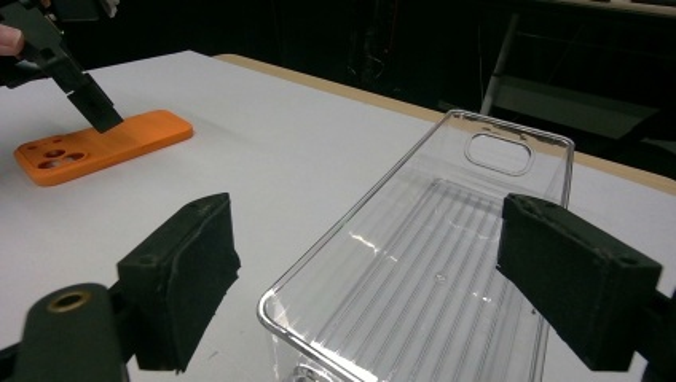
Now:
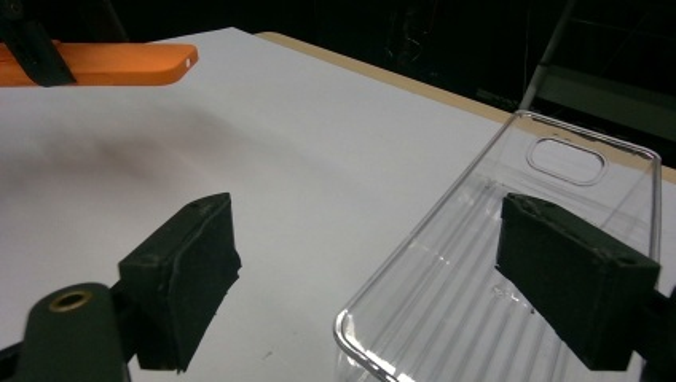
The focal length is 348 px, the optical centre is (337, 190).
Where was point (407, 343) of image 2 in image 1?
[351, 331]
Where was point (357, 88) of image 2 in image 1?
[311, 101]
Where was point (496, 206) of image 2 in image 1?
[440, 200]
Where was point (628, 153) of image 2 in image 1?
[549, 142]
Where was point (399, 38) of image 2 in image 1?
[361, 57]
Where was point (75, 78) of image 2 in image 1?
moved
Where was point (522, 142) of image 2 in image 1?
[458, 139]
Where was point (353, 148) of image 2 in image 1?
[305, 157]
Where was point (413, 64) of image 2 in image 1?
[377, 81]
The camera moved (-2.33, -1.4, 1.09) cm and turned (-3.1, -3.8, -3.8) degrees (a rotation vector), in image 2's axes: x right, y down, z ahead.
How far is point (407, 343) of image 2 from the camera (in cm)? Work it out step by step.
In image 1: (351, 331)
Lens distortion: small
With the camera's turn undone = (351, 331) rotated by (3.1, 3.8, 3.8) degrees = (365, 311)
Disparity in x = 365 - 407 = -42 px
Pixels from centre = 365 - 337 = 28 px
Depth = (focal length * move right - pixels from centre * move ahead) / disparity = (348 * (-2.33) - 28 * 1.09) / (-42) = (-810.84 - 30.52) / (-42) = -841.36 / (-42) = 20.0 cm
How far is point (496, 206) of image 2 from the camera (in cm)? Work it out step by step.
In image 1: (440, 200)
Lens distortion: small
With the camera's turn undone = (440, 200) rotated by (3.1, 3.8, 3.8) degrees = (465, 189)
Disparity in x = 465 - 496 = -31 px
Pixels from centre = 465 - 337 = 128 px
Depth = (focal length * move right - pixels from centre * move ahead) / disparity = (348 * (-2.33) - 128 * 1.09) / (-31) = (-810.84 - 139.52) / (-31) = -950.36 / (-31) = 30.7 cm
